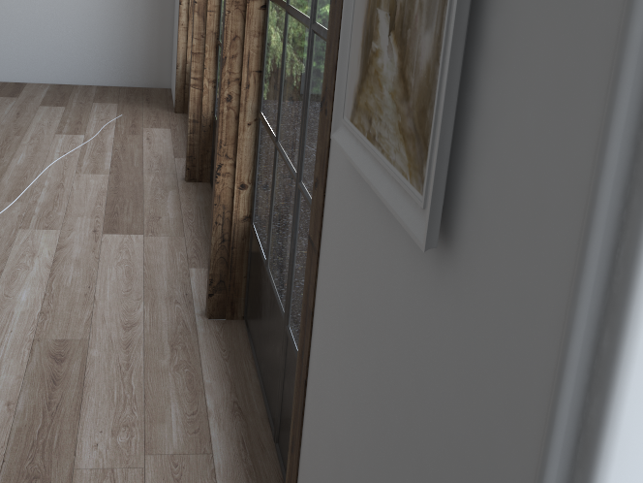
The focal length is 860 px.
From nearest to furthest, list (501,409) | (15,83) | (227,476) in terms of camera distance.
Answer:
(501,409) < (227,476) < (15,83)

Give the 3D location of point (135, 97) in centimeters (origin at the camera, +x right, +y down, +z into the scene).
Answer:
(-156, -120, 702)

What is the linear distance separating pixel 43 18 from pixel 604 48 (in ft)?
23.5

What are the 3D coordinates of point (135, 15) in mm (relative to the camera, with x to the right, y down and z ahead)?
(-1615, -1954, 7178)

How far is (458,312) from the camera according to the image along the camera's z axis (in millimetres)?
834

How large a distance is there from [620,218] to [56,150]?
5176mm

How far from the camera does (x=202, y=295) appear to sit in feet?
11.8

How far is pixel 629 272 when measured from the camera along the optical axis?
1.87 feet

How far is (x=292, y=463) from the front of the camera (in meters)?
1.61

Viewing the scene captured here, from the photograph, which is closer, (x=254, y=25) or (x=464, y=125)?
(x=464, y=125)

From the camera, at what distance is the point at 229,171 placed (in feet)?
10.5

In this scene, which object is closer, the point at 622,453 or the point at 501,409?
the point at 622,453

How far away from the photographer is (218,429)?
271 cm

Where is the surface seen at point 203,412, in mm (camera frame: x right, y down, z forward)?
(-377, 546, 2787)

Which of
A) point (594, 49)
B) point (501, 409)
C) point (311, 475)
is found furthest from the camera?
point (311, 475)

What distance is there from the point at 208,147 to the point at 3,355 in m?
2.24

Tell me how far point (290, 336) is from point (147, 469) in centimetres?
56

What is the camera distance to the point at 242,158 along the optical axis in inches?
125

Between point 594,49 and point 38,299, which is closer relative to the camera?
point 594,49

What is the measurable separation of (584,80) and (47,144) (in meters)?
5.27

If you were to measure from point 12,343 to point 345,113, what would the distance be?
2.26 m

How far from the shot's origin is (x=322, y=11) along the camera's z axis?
210 cm

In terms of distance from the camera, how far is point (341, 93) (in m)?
1.20
